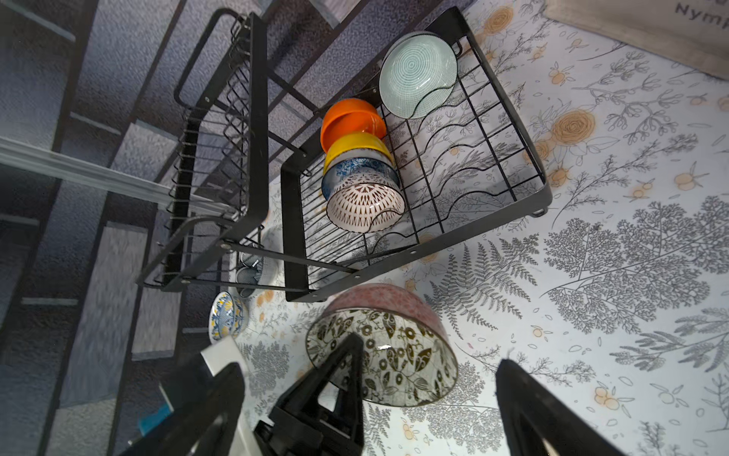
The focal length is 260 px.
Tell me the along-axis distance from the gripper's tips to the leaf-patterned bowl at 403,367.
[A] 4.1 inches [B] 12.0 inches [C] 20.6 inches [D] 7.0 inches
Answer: [A] 4.1 inches
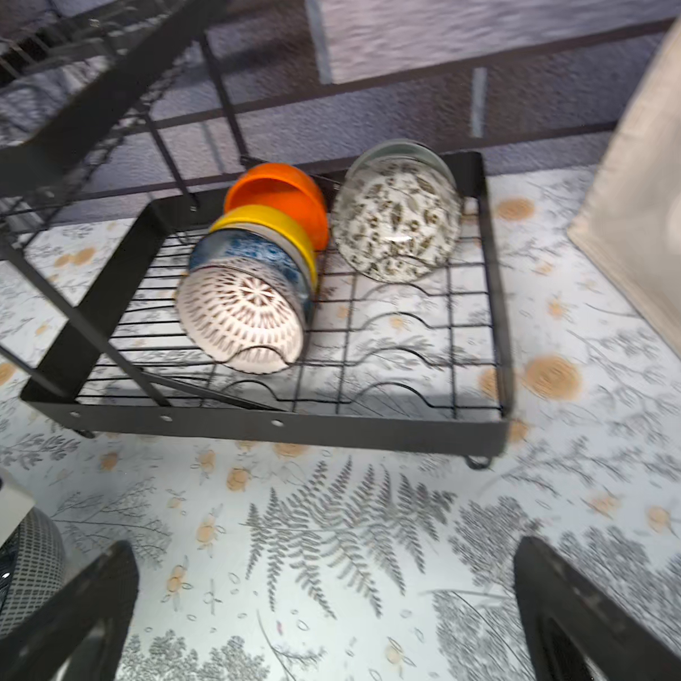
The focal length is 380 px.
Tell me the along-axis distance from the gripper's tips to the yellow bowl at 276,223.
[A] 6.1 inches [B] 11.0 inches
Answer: [B] 11.0 inches
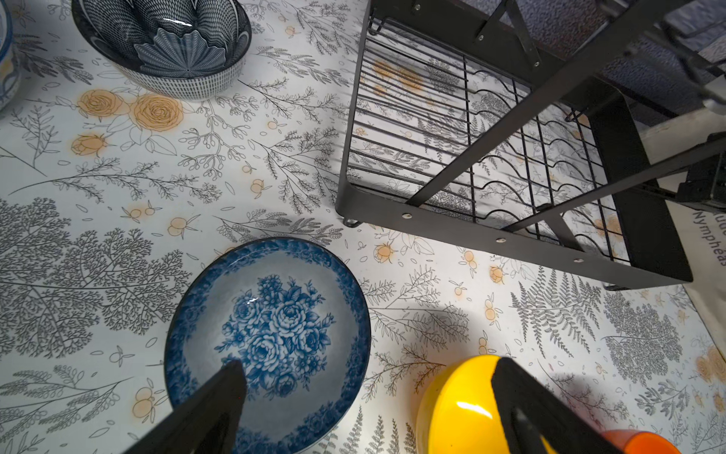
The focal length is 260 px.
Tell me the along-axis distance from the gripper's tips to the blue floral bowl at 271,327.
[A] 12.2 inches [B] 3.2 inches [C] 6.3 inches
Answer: [B] 3.2 inches
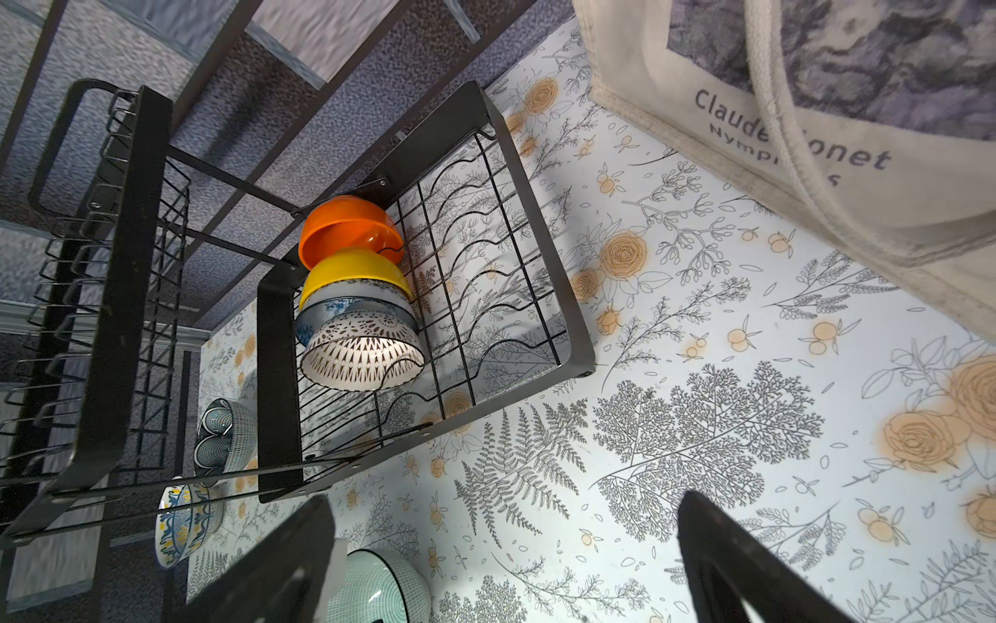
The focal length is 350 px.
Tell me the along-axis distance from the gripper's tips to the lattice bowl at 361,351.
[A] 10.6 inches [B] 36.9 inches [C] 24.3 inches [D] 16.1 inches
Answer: [A] 10.6 inches
